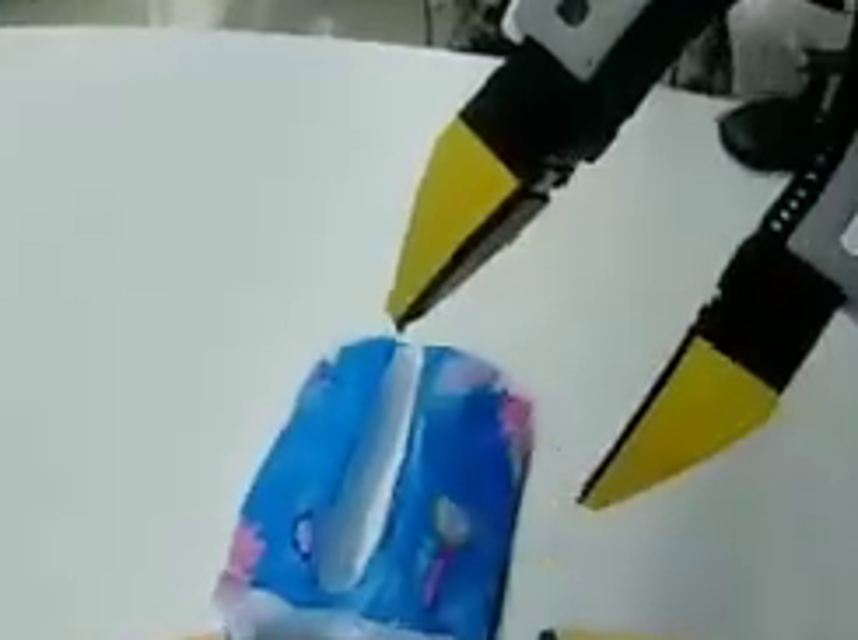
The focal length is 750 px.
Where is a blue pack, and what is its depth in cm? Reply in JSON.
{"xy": [404, 589], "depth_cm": 23.8}
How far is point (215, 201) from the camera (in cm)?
45.6
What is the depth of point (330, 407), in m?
0.290
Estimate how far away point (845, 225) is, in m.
0.114
